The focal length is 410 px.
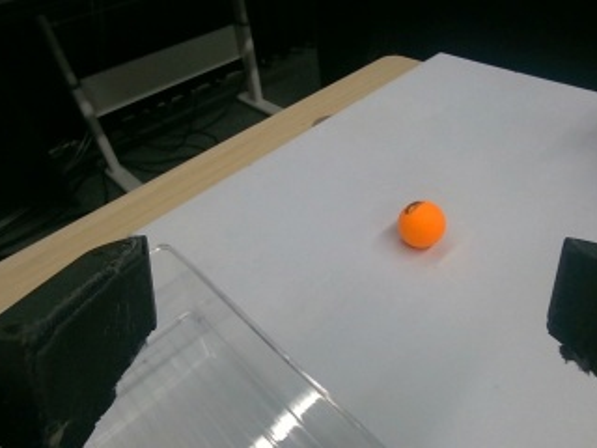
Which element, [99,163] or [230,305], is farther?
[99,163]

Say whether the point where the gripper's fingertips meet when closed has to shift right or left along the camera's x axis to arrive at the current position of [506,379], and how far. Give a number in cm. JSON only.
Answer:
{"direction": "right", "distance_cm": 12.6}

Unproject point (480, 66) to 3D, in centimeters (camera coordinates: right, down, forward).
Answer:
(28.8, -24.9, 62.6)

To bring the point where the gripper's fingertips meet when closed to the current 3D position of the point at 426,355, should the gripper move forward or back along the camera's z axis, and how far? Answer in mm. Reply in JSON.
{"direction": "forward", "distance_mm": 174}

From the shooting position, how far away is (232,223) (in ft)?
1.377

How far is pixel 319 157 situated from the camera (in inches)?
19.29

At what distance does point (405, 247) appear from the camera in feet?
1.202

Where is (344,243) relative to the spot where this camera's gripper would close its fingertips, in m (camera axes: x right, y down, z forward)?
(0.029, 0.011, 0.267)

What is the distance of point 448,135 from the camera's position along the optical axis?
1.627 ft

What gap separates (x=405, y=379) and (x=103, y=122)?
2092mm

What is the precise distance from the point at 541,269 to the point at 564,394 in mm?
109

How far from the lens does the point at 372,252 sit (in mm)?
366

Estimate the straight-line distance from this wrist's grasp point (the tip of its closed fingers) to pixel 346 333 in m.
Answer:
0.211

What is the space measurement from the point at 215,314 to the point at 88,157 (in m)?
1.864

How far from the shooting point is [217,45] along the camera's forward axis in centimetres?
183.9

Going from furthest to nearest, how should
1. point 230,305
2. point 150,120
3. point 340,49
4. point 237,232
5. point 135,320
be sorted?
point 150,120, point 340,49, point 237,232, point 230,305, point 135,320

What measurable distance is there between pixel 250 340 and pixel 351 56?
1.444 meters

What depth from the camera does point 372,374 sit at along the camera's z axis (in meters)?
0.282

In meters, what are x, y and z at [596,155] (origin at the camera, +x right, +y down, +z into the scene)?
(0.330, -0.076, 0.432)

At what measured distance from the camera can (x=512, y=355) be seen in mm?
279

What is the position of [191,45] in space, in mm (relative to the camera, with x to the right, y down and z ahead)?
(-463, -771, 1767)

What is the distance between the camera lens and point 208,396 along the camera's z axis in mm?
281

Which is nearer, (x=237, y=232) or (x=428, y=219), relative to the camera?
(x=428, y=219)

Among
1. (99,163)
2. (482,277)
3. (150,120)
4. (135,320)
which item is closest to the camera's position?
(135,320)

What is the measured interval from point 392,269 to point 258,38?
2330 mm

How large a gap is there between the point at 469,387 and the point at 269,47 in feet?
8.186

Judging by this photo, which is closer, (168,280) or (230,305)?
(230,305)
